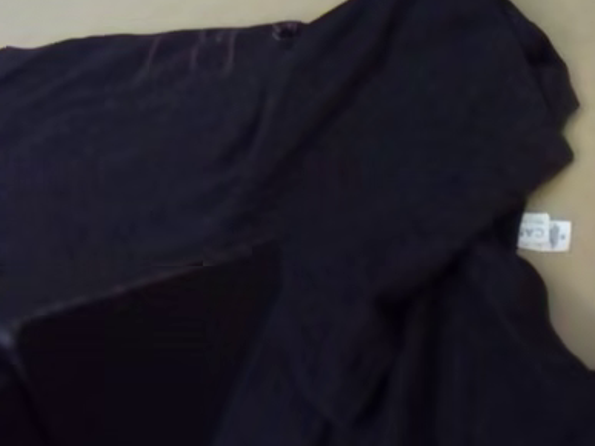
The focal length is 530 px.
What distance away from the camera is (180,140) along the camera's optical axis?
32.1cm

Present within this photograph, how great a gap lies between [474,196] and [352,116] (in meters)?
0.079

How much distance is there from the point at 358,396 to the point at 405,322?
0.129 ft

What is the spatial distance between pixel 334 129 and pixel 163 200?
110 mm

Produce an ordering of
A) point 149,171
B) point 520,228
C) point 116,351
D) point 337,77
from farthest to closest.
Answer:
point 149,171 > point 337,77 > point 520,228 > point 116,351

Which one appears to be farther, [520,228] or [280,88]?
[280,88]

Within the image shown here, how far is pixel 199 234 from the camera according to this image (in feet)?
0.942

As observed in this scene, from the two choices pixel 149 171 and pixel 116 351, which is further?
pixel 149 171

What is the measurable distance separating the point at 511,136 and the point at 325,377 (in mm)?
146

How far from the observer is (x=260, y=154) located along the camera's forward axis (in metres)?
0.289

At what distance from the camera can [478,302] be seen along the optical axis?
0.222 m

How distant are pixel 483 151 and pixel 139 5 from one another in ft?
1.042

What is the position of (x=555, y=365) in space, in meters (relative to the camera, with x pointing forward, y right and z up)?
(0.192, 0.100, -0.062)

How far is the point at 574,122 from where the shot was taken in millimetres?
253

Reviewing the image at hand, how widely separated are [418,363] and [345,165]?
0.348 feet

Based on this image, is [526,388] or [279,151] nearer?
[526,388]

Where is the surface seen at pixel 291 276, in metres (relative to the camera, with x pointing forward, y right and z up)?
(0.259, -0.004, -0.026)

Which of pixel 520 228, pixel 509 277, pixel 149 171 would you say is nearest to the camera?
pixel 509 277

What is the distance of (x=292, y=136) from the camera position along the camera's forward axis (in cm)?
28.3

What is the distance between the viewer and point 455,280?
0.231 meters

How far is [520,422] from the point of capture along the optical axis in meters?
0.198

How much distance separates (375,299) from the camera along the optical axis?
234 millimetres

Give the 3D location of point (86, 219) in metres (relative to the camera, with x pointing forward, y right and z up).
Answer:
(0.321, -0.136, -0.003)
